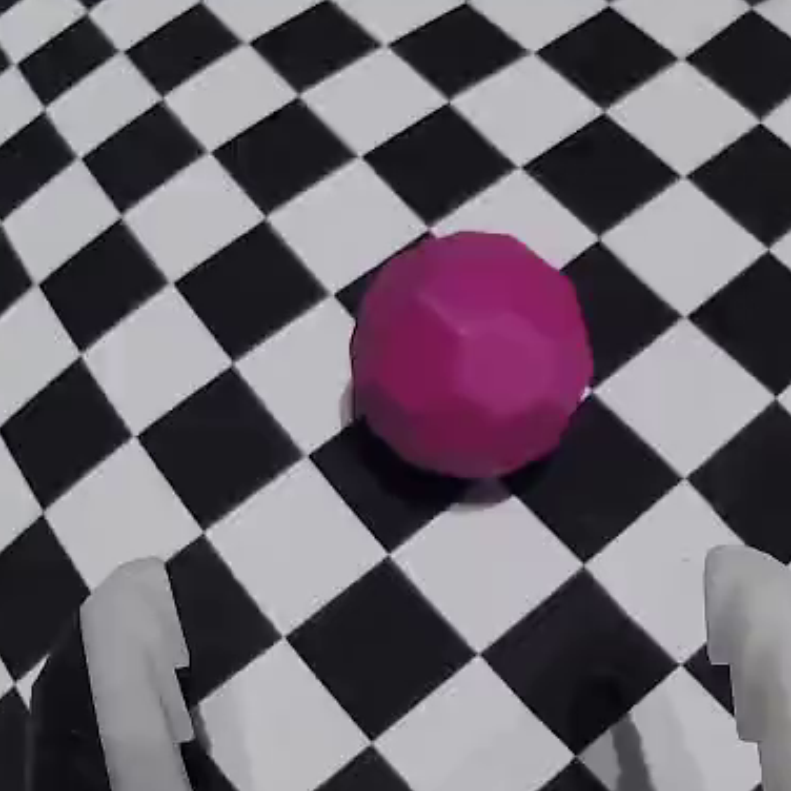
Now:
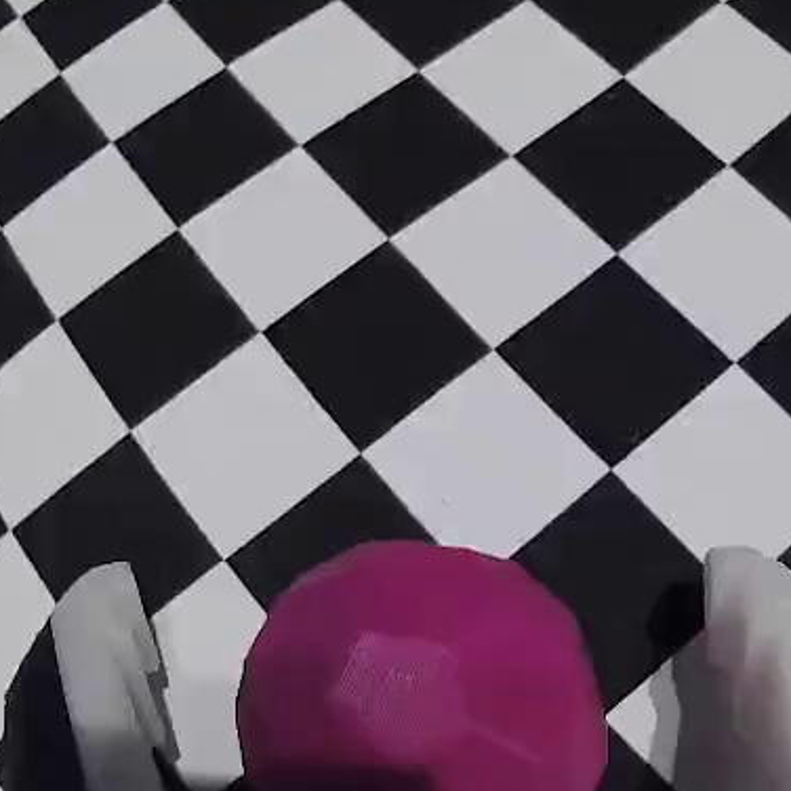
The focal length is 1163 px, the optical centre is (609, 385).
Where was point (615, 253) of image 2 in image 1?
[603, 112]
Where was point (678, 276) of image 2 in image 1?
[645, 125]
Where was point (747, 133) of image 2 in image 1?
[694, 40]
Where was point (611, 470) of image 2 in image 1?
[598, 239]
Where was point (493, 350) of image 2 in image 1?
[519, 168]
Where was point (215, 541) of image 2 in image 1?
[326, 284]
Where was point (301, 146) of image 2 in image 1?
[385, 47]
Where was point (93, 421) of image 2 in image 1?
[236, 216]
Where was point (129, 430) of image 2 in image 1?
[263, 219]
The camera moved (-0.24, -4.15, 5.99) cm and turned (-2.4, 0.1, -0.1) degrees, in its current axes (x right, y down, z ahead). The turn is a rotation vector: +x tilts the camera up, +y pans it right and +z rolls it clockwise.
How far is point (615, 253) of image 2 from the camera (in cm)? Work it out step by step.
Match in image 1: (603, 112)
Lens distortion: small
Without the rotation = (603, 112) rotated by (2.4, -0.1, 0.1) degrees = (601, 60)
Shift in y = 60 - 253 = -193 px
Pixels from centre = 60 - 385 = -325 px
Depth = (focal length × move down - pixels from centre × move ahead) / shift = (1163 × (-4.15) - (-325) × 5.99) / (-193) = (-4826.45 - (-1946.75)) / (-193) = -2879.7 / (-193) = 14.9 cm
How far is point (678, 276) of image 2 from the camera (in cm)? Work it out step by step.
Match in image 1: (645, 125)
Lens distortion: small
Without the rotation = (645, 125) rotated by (2.4, -0.1, 0.1) degrees = (644, 73)
Shift in y = 73 - 276 = -203 px
Pixels from centre = 73 - 385 = -312 px
Depth = (focal length × move down - pixels from centre × move ahead) / shift = (1163 × (-4.15) - (-312) × 5.99) / (-203) = (-4826.45 - (-1868.88)) / (-203) = -2957.57 / (-203) = 14.6 cm
